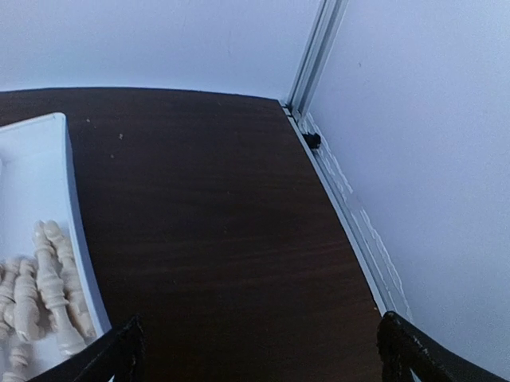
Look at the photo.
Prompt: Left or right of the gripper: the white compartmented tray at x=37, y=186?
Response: Left

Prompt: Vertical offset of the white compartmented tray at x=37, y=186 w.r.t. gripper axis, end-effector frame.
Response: Up by 1.3 cm

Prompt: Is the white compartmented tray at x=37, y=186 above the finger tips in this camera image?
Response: Yes

